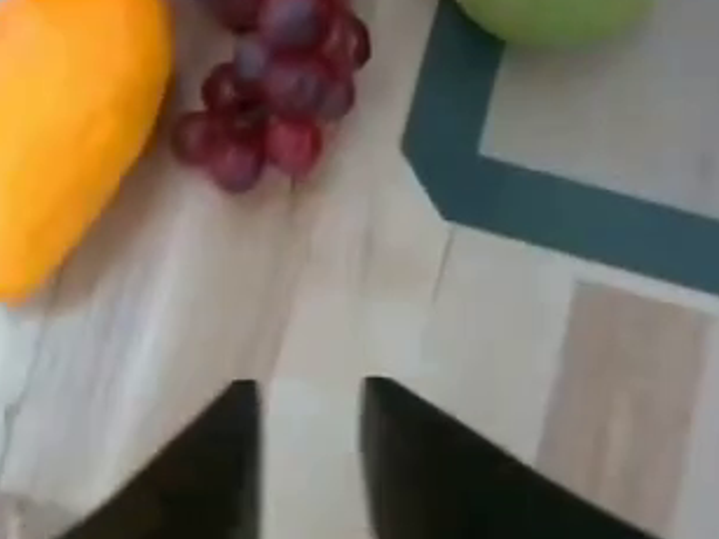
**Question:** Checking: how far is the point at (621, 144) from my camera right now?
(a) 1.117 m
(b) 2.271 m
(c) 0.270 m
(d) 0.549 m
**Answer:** (c)

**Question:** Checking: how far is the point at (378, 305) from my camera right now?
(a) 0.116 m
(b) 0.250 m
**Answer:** (b)

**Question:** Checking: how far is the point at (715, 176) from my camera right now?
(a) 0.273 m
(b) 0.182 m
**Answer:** (a)

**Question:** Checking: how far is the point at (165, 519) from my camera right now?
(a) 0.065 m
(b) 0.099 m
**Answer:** (a)

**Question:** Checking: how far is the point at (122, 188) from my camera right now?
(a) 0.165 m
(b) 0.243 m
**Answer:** (b)

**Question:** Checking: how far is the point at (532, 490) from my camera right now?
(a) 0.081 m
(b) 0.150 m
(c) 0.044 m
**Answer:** (a)

